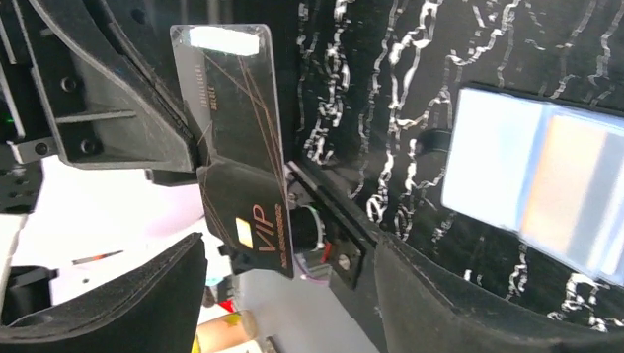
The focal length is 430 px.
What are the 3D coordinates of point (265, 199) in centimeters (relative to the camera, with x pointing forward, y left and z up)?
(14.3, 1.6, -0.8)

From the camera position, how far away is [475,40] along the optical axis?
328 mm

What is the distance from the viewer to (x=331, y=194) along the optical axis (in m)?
0.56

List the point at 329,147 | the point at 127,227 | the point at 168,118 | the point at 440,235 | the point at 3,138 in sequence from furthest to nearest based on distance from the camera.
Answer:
the point at 127,227 → the point at 329,147 → the point at 440,235 → the point at 3,138 → the point at 168,118

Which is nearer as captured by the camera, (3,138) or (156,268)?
(156,268)

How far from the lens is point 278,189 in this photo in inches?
5.35

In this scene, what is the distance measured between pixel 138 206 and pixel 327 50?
1.518ft

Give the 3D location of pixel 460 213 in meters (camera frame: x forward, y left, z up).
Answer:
(0.372, -0.127, -0.032)

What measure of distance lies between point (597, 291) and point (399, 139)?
0.685 ft

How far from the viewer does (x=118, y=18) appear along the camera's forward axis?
0.18 metres

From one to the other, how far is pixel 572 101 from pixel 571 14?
52mm

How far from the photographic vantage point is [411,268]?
0.11 meters

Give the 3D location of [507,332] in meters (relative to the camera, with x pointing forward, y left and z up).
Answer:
(0.065, -0.029, -0.024)

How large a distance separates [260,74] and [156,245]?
733 millimetres

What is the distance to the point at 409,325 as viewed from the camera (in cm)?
10.1

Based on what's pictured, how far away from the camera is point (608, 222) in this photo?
10.06 inches

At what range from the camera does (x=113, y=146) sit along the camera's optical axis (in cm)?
19.6

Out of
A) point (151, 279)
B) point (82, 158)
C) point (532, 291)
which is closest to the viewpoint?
point (151, 279)

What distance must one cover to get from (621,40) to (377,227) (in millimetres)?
291

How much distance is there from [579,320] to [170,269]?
0.30m

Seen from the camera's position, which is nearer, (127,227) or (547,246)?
(547,246)

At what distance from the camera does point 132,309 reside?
79 millimetres
